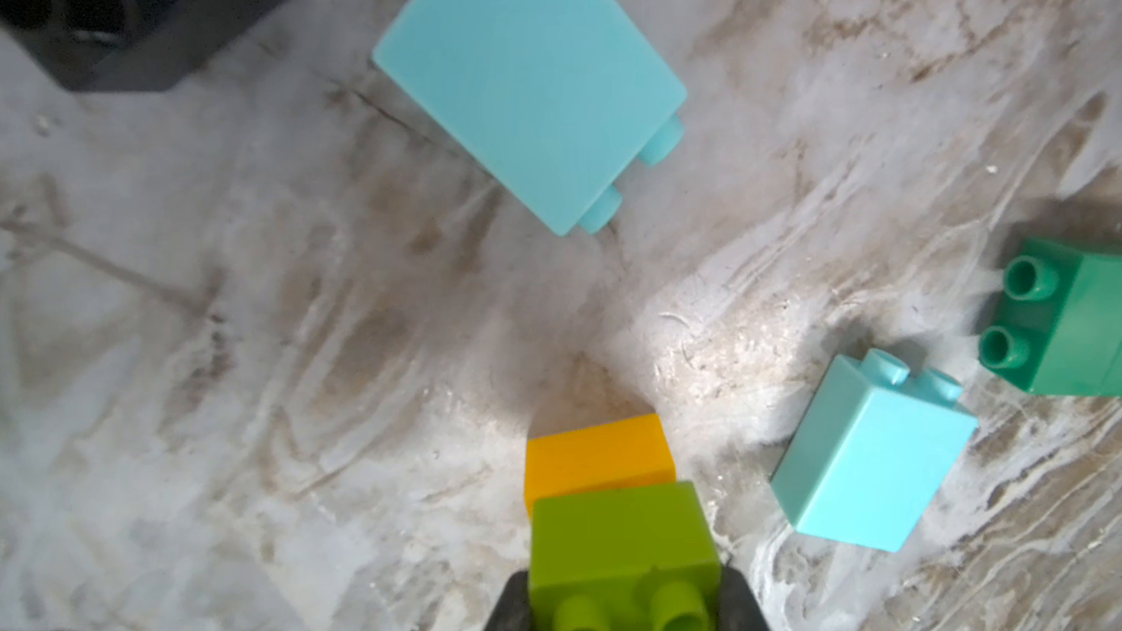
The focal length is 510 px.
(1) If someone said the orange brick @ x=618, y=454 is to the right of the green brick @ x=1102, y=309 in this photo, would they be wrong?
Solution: yes
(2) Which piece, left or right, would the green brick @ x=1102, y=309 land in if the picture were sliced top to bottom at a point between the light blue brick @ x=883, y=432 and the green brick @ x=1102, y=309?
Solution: right
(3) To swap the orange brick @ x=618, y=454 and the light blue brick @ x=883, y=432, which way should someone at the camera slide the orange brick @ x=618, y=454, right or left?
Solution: right
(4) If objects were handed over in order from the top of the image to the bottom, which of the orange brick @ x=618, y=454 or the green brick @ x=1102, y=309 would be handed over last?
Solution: the orange brick
